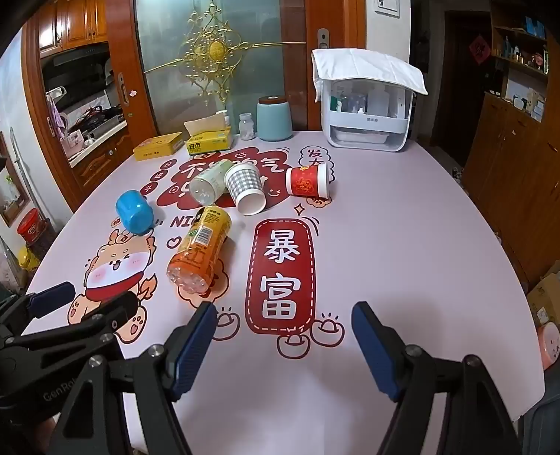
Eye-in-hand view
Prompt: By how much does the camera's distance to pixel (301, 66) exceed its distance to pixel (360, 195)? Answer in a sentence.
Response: It's 0.17 m deeper.

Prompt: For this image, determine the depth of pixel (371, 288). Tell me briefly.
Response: 0.29 m.

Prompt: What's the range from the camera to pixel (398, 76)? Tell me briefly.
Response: About 0.43 m.

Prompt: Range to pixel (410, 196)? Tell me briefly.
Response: 0.44 m from the camera.

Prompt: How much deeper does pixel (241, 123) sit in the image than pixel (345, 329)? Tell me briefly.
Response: Just about 0.43 m.

